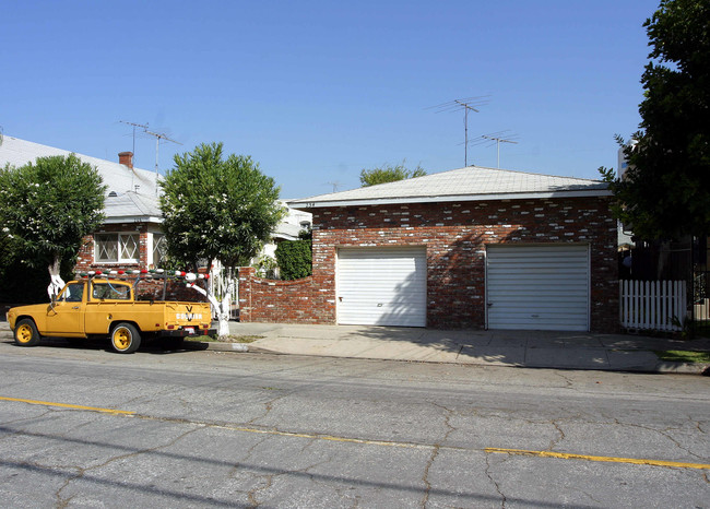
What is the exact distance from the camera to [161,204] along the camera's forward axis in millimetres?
15562

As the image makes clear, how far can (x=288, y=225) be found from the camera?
30312 millimetres

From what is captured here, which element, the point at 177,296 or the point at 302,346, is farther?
the point at 177,296

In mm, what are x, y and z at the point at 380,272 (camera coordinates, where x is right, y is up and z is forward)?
(761, -535, 17219)

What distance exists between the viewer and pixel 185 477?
5.06 metres

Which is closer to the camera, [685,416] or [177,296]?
[685,416]

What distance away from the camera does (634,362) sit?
37.2 feet

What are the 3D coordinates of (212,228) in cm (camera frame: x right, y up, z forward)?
(-360, 65, 1465)

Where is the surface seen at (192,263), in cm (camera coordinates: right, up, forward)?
(-460, -26, 1645)

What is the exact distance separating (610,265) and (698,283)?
6619 mm

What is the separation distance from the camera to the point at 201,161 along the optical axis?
14.9 meters

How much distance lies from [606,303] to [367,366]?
23.5 feet

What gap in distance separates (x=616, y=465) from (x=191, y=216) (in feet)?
38.1

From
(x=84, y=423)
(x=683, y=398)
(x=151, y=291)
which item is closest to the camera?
(x=84, y=423)

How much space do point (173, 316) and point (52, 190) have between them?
803cm

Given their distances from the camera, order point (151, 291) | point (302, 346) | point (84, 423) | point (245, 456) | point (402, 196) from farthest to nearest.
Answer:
point (151, 291)
point (402, 196)
point (302, 346)
point (84, 423)
point (245, 456)

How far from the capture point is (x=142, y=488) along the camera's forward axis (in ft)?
15.9

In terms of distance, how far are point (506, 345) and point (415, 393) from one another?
5.47 m

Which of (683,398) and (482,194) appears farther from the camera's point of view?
(482,194)

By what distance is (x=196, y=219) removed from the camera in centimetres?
1470

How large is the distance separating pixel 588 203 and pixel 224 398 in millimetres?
11036

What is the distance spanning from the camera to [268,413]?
24.2ft

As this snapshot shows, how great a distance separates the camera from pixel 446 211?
53.4 ft
